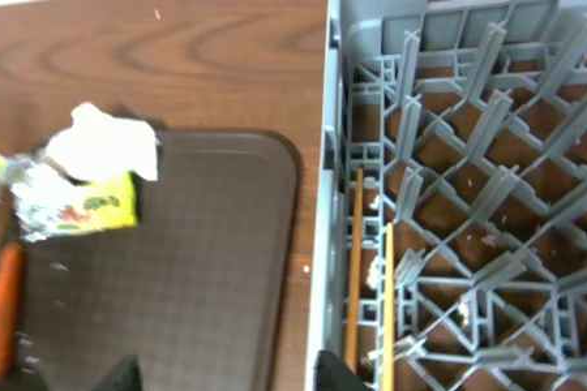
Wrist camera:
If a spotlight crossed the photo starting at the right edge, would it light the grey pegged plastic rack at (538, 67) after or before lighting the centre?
Before.

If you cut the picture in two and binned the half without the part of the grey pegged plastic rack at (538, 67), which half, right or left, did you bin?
Left.

